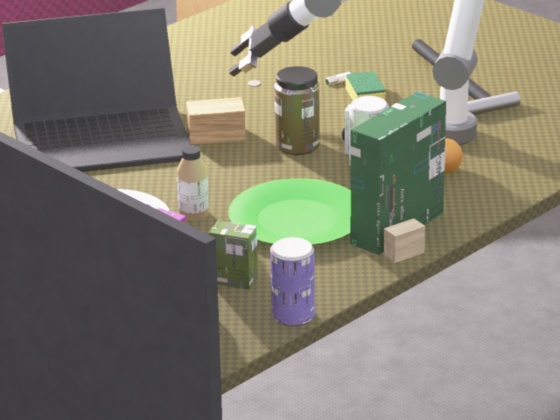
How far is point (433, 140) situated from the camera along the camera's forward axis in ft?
10.69

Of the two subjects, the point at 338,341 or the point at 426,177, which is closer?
the point at 426,177

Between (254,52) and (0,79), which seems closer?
(254,52)

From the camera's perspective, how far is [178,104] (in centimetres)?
373.3

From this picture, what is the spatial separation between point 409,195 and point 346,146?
0.32m

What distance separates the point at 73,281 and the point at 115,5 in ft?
10.19

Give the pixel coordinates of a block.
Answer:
[404, 240]

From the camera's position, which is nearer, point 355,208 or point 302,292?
point 302,292

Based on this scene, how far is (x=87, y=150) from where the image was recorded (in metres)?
3.55

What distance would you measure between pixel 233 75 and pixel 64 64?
31.0cm

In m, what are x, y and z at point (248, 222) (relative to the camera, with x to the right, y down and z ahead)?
(-0.053, 0.021, 3.313)

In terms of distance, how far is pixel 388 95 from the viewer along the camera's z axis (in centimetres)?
375.2

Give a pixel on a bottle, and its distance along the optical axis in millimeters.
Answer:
(192, 185), 3310 millimeters

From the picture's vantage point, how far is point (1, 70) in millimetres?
5738

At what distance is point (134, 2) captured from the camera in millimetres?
6128

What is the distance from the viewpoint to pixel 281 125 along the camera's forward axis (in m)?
3.52

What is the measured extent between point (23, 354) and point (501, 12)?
4.458ft

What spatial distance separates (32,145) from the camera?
3.57 m

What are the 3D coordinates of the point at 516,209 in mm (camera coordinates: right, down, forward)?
(396, -1, 3361)
